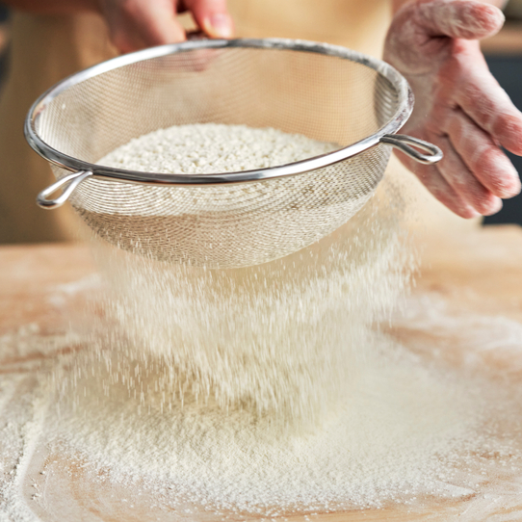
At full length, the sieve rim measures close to 20.3 cm.
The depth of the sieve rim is 63.9 cm.
